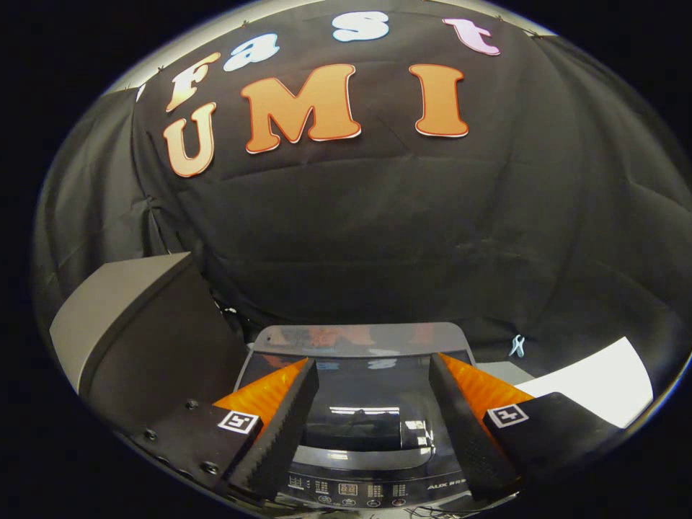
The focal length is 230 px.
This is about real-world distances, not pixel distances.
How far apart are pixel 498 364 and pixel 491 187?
1.223 meters

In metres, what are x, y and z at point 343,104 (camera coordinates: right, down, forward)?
(-0.026, -0.546, 0.555)

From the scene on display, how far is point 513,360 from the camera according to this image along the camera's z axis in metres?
1.023

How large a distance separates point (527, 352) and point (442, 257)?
95.7 cm

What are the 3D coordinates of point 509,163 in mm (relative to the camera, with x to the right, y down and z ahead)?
(545, -388, 576)

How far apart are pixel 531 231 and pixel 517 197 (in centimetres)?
17.3

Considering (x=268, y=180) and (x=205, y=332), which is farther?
(x=268, y=180)

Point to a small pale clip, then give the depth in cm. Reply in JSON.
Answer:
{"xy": [517, 346], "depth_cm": 96.7}

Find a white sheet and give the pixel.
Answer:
(603, 386)

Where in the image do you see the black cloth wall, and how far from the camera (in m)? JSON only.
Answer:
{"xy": [409, 231], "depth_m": 0.756}

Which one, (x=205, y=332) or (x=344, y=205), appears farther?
(x=344, y=205)

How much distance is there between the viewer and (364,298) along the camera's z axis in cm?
92.7

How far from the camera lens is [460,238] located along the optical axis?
2.458ft

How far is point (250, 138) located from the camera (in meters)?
0.632

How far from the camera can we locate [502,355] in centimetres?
105.6

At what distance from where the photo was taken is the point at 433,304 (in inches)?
35.75

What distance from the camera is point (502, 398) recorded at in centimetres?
7.1

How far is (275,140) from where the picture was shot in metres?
0.634

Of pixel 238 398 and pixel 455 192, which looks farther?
pixel 455 192

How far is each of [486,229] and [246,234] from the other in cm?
89.9
